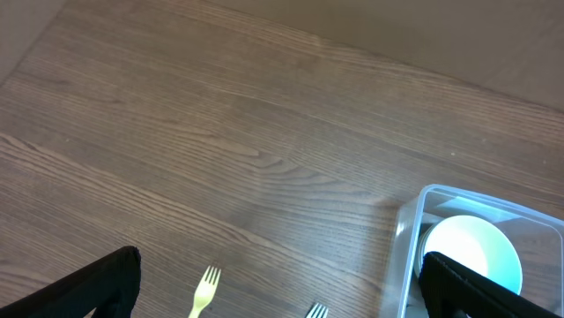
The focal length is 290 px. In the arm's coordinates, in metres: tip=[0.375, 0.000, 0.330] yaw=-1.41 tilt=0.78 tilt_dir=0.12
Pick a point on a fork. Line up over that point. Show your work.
Fork: pixel (206, 288)
Going straight down, the gripper lands at: (273, 258)
Error right in the picture ~ -0.093 m
Error up in the picture ~ -0.041 m
Picture right, in the arm's axes = (cos(yaw), sin(yaw)) = (cos(-1.41), sin(-1.41)) = (0.160, -0.987)
Picture up, in the arm's axes = (-sin(yaw), cos(yaw)) = (0.987, 0.160)
Move = error right * picture right + error up * picture up = -0.093 * (0.160, -0.987) + (-0.041) * (0.987, 0.160) = (-0.055, 0.085) m
Goal = tip + move = (0.375, 0.000) + (-0.055, 0.085) = (0.320, 0.085) m
Length of the move = sqrt((-0.055)**2 + 0.085**2) = 0.101 m
Lined up before the move (within 0.02 m)? 0.101 >= 0.02, so no
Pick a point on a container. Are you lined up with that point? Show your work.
Container: pixel (533, 230)
Going straight down, the gripper lands at: (273, 258)
Error right in the picture ~ 0.329 m
Error up in the picture ~ 0.033 m
Picture right, in the arm's axes = (cos(yaw), sin(yaw)) = (cos(-1.41), sin(-1.41)) = (0.160, -0.987)
Picture up, in the arm's axes = (-sin(yaw), cos(yaw)) = (0.987, 0.160)
Move = error right * picture right + error up * picture up = 0.329 * (0.160, -0.987) + 0.033 * (0.987, 0.160) = (0.085, -0.319) m
Goal = tip + move = (0.375, 0.000) + (0.085, -0.319) = (0.460, -0.319) m
Length of the move = sqrt(0.085**2 + (-0.319)**2) = 0.330 m
Lined up (within 0.02 m)? 0.330 >= 0.02, so no
